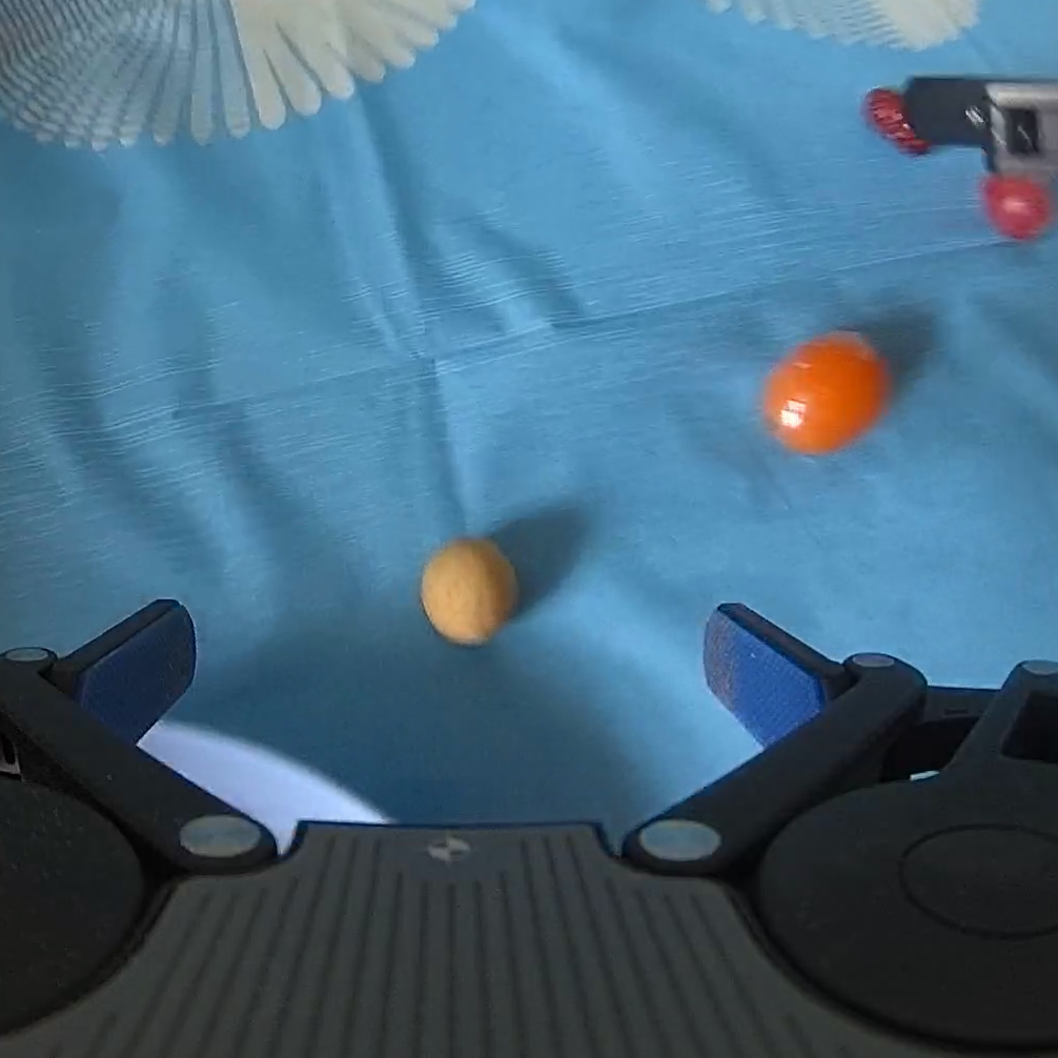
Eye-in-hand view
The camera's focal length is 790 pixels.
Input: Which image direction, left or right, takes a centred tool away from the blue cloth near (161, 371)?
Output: Right.
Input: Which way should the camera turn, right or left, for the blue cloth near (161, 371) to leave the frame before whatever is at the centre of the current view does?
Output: Right.
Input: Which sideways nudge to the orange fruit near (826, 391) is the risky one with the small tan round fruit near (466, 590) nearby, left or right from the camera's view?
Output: Left.
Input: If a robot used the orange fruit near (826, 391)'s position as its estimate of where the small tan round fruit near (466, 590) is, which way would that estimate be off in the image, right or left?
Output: Right.
